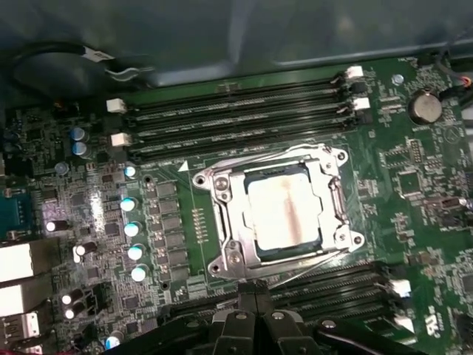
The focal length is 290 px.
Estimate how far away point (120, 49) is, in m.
0.145
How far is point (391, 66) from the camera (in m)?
0.204
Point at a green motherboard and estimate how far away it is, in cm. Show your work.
Pixel: (146, 151)
Edges: (33, 206), (465, 206)
Apparent size = 465 − 33 = 432 px
Physical size ≈ 27.1 cm
Distance from the camera = focal length × physical size / apparent size = 290 × 27.1 / 432 = 18.2 cm
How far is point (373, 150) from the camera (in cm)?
19.7
